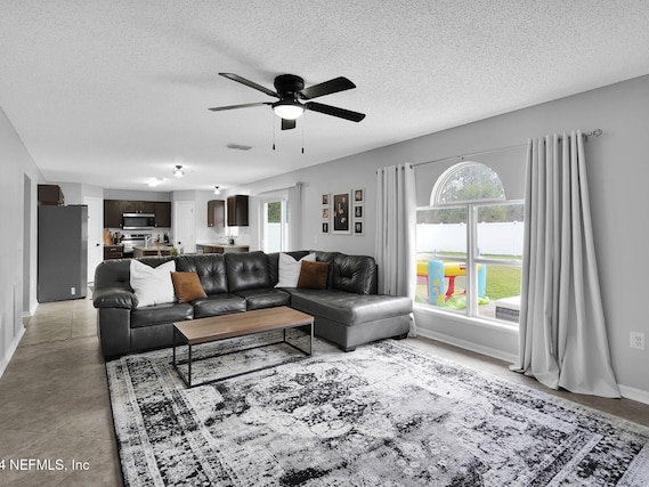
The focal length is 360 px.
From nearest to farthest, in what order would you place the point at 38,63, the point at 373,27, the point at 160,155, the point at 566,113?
the point at 373,27
the point at 38,63
the point at 566,113
the point at 160,155

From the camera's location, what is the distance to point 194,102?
3356 millimetres

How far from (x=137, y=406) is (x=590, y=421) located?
3172mm

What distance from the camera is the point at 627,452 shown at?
209cm

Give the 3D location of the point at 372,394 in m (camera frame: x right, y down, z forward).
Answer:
(0.38, 1.19, 2.85)

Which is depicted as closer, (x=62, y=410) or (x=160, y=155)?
(x=62, y=410)

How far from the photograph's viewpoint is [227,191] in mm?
9977

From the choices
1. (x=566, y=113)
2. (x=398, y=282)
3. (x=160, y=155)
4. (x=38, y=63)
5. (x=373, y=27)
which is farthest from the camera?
(x=160, y=155)

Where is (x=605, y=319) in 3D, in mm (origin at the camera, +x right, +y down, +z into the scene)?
(2305, 627, 2938)

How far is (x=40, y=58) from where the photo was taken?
2.51 meters

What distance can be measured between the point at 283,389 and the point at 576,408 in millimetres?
2200

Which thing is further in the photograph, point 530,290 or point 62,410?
point 530,290

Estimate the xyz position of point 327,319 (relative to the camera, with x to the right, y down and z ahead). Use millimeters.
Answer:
(41, 862, 4074)

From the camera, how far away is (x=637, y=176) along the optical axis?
9.06 feet

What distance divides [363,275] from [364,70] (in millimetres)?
2684

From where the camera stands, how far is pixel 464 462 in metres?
2.01

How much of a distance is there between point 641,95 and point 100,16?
3742 millimetres

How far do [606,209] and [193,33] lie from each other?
10.9 ft

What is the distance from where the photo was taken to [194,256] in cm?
503

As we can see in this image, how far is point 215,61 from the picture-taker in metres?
2.53

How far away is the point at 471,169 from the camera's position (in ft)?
13.4

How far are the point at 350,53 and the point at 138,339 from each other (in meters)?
3.33

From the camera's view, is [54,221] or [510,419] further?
[54,221]
